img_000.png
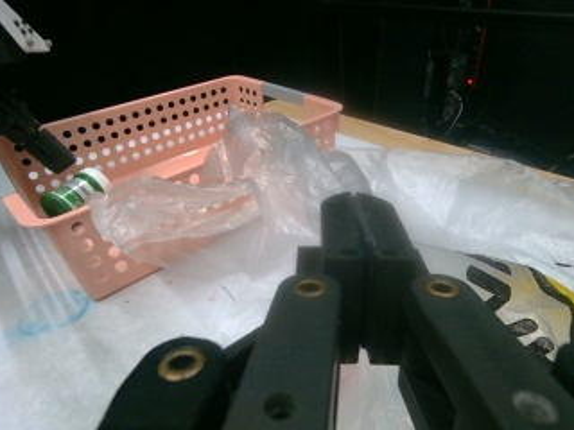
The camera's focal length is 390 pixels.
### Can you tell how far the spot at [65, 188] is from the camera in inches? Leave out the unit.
15.8

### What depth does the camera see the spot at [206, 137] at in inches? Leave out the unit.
22.1

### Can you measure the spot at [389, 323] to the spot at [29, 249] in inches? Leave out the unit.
16.0

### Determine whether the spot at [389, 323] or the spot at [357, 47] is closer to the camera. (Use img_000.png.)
spot at [389, 323]

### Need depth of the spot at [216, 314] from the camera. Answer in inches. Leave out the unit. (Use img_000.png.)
11.6

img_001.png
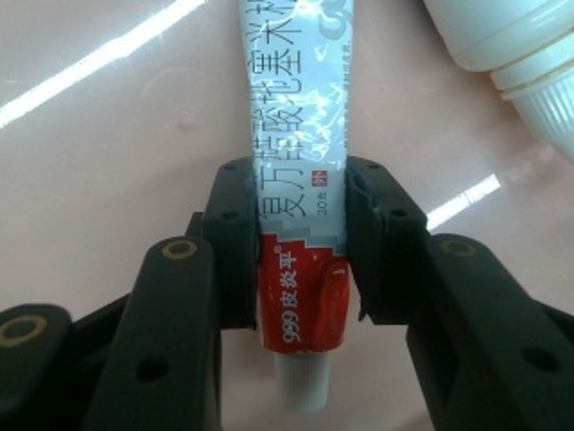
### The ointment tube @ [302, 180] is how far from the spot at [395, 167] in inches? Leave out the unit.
1.3

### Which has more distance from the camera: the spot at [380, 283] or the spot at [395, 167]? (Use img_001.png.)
spot at [395, 167]

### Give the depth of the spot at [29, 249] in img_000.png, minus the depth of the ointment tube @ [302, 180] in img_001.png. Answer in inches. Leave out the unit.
11.8

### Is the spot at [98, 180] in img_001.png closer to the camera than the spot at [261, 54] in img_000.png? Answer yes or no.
yes

